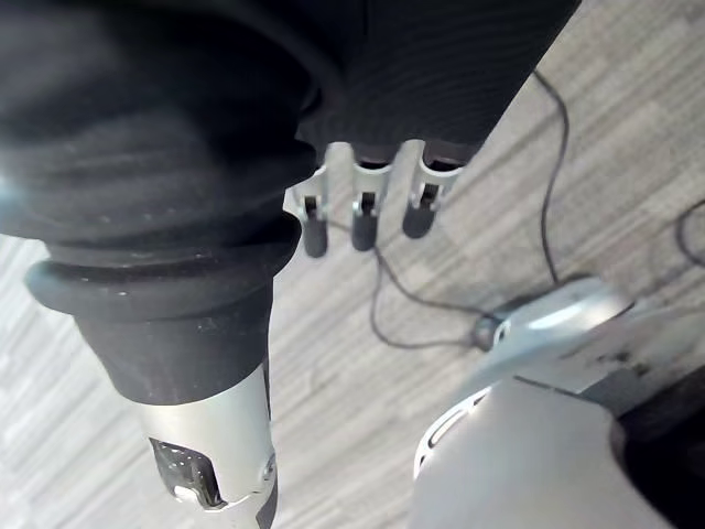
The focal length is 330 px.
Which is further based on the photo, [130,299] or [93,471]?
[93,471]

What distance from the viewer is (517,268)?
52.9cm

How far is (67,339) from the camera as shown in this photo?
0.861 m

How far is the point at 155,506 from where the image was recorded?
0.790 meters

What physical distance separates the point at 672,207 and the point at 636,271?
4.01 inches

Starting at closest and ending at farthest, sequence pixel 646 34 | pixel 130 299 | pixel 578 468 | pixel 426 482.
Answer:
pixel 130 299 < pixel 578 468 < pixel 426 482 < pixel 646 34

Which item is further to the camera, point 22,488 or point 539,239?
point 22,488

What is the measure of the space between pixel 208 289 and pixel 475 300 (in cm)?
54.7

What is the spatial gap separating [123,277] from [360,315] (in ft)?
1.847

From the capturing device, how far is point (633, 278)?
481 mm

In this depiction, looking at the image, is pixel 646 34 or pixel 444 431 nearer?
pixel 444 431

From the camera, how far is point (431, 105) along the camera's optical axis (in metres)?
0.085

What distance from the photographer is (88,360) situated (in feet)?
2.755

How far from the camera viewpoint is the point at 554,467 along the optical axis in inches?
6.64

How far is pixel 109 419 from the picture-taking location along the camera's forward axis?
2.707ft

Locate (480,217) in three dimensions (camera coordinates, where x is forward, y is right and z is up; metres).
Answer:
(0.543, 0.225, 0.099)

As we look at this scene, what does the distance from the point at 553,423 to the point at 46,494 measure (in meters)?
1.320

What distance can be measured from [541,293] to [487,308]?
82mm

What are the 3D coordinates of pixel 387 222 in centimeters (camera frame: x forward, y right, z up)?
(59.3, 7.7, 10.0)

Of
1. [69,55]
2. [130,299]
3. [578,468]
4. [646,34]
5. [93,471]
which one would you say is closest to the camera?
[69,55]

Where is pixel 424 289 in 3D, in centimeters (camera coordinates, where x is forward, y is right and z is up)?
(57.6, 14.1, -2.1)

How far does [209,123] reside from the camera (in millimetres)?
49

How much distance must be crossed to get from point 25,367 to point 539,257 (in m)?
1.308
